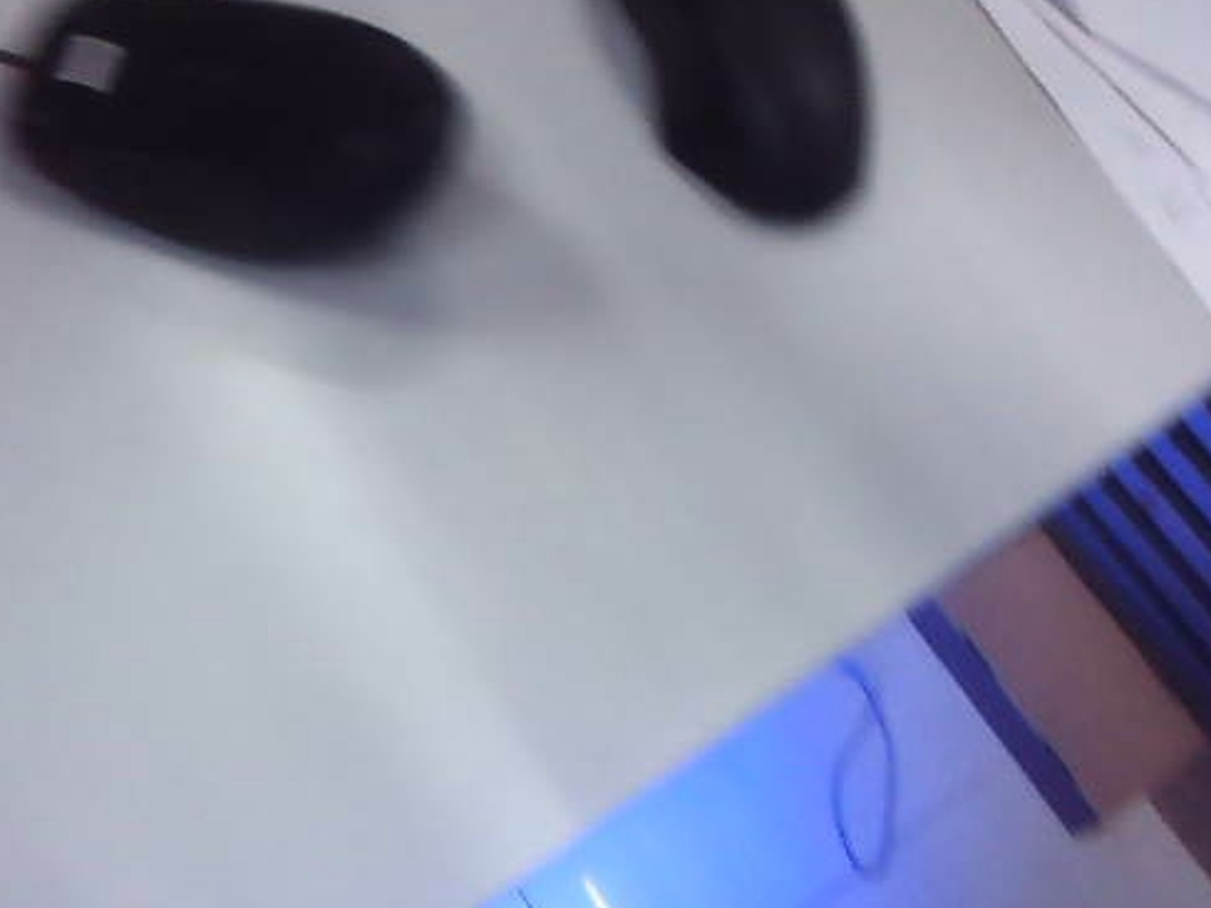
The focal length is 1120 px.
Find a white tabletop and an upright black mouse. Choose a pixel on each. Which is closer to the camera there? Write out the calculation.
White tabletop: at (212, 713), depth ~ 24.9 cm
Upright black mouse: at (748, 80), depth ~ 31.7 cm
Depths: 24.9 < 31.7
Closer: white tabletop
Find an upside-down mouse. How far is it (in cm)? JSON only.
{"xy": [232, 120], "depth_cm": 26.6}
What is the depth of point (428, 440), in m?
0.29
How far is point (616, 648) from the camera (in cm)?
27.5
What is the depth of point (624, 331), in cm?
31.1
